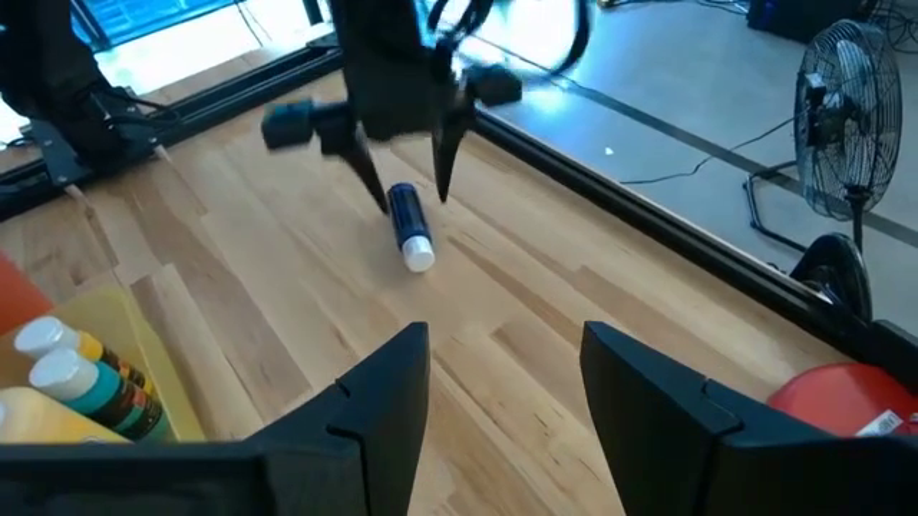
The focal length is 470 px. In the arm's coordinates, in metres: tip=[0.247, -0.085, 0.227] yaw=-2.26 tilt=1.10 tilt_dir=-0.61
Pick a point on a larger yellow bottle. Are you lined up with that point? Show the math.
Larger yellow bottle: pixel (39, 422)
Where the gripper would land if lowered straight down: below the image
Gap right in the image ≈ -0.240 m
Gap up in the image ≈ 0.032 m
Image right, in the arm's axes = (cos(yaw), sin(yaw)) = (cos(-2.26), sin(-2.26)) = (-0.636, -0.772)
Image up, in the arm's axes = (-sin(yaw), cos(yaw)) = (0.772, -0.636)
Move = gap right * image right + gap up * image up = -0.240 * (-0.636, -0.772) + 0.032 * (0.772, -0.636) = (0.177, 0.165) m
Goal = tip + move = (0.247, -0.085) + (0.177, 0.165) = (0.424, 0.080) m
Distance to move = sqrt(0.177^2 + 0.165^2) = 0.242 m
Lined up (within 0.02 m)? 0.242 >= 0.02, so no
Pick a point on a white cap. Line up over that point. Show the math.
White cap: pixel (65, 373)
Where the gripper would land if lowered straight down: below the image
Gap right in the image ≈ -0.278 m
Gap up in the image ≈ 0.075 m
Image right, in the arm's axes = (cos(yaw), sin(yaw)) = (cos(-2.26), sin(-2.26)) = (-0.636, -0.772)
Image up, in the arm's axes = (-sin(yaw), cos(yaw)) = (0.772, -0.636)
Move = gap right * image right + gap up * image up = -0.278 * (-0.636, -0.772) + 0.075 * (0.772, -0.636) = (0.235, 0.167) m
Goal = tip + move = (0.247, -0.085) + (0.235, 0.167) = (0.482, 0.082) m
Distance to move = sqrt(0.235^2 + 0.167^2) = 0.288 m
Lined up before the move (within 0.02 m)? 0.288 >= 0.02, so no
